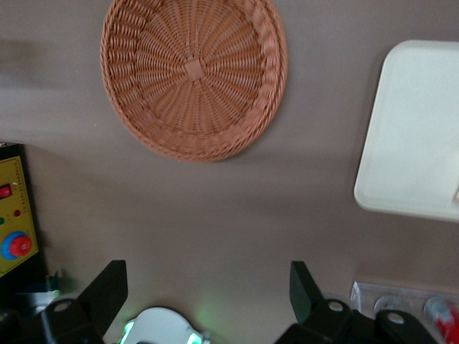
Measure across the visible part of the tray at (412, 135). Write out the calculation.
True span ≈ 27.7 cm
Edges: (406, 41), (406, 214)
Span in pixels = 214 − 41 = 173 px
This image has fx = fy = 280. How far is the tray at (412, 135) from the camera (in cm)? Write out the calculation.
Distance = focal length × true span / span in pixels = 280 × 27.7 / 173 = 44.8 cm
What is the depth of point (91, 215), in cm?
59.9
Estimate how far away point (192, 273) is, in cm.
60.1
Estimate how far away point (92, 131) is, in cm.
53.8
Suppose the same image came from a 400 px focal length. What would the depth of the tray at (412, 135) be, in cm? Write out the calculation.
Distance = focal length × true span / span in pixels = 400 × 27.7 / 173 = 64.0 cm
